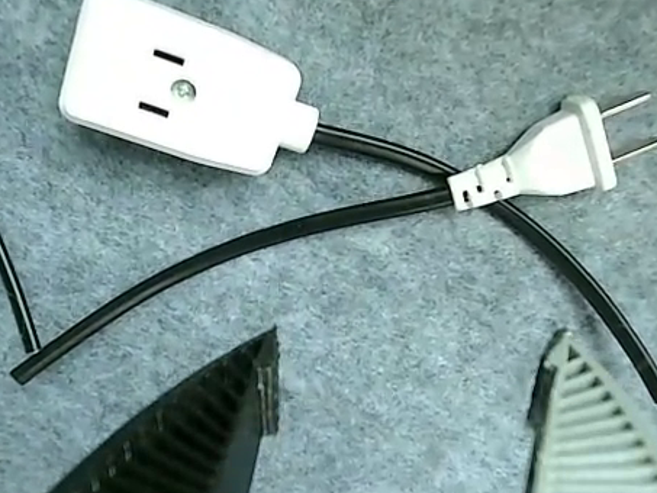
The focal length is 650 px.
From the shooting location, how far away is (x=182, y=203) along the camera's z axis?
173 millimetres

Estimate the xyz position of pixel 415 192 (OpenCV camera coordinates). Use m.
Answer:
(0.023, -0.014, 0.174)

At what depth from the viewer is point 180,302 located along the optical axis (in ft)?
0.601

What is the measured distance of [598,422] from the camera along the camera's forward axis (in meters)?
0.103

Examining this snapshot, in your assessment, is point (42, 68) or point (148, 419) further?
point (42, 68)

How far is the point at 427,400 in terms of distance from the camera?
0.645 ft

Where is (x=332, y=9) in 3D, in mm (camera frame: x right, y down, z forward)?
(1, -56, 157)

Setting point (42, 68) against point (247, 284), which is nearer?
point (42, 68)

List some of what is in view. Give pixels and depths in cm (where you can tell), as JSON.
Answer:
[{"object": "black cord", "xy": [209, 261]}, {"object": "small white two-prong plug", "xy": [557, 157], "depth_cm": 16.1}, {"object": "grey carpet", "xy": [324, 289], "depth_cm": 18.3}, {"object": "flat white plastic outlet socket", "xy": [180, 83], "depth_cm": 14.2}]

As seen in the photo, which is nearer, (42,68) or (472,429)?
(42,68)

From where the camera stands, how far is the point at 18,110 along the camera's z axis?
0.535 feet

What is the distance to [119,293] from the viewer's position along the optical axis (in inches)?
7.16

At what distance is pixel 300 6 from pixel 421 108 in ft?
0.126

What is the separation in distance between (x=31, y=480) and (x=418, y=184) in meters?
0.151

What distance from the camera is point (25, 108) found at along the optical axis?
163 millimetres

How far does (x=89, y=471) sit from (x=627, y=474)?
7.4 centimetres

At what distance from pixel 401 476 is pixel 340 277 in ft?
0.235

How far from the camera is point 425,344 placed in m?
0.190
